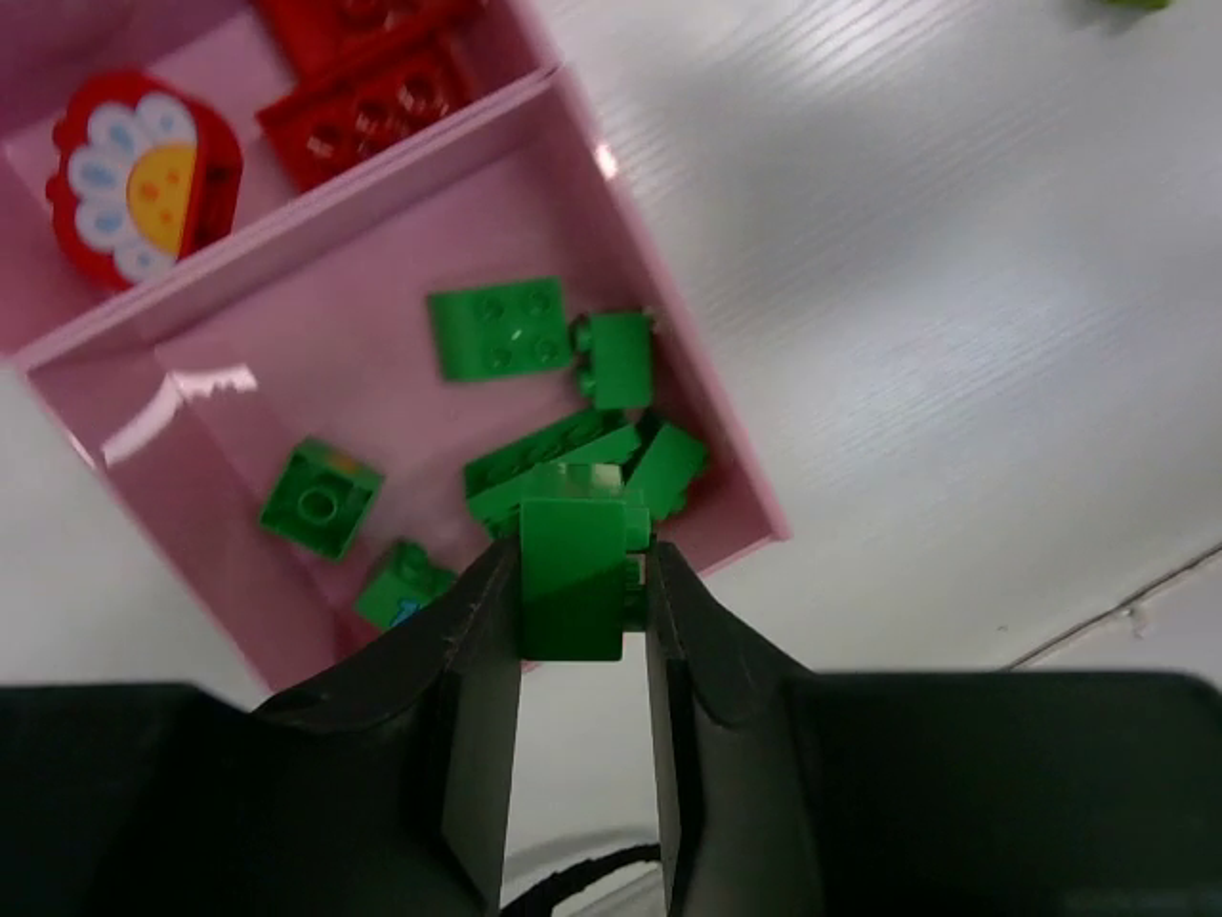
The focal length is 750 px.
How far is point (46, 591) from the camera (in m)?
0.281
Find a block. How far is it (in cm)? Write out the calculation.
Location: (319, 501)
Endpoints: (299, 542), (344, 453)
Apparent size = √((344 − 299)² + (542 − 453)²) = 100 px
Physical size ≈ 3.4 cm
Distance from the camera = focal length × physical size / apparent size = 750 × 3.4 / 100 = 25.5 cm
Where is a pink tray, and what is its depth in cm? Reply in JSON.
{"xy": [184, 383], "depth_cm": 26.3}
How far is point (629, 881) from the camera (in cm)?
34.4
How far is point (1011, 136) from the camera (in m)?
0.282
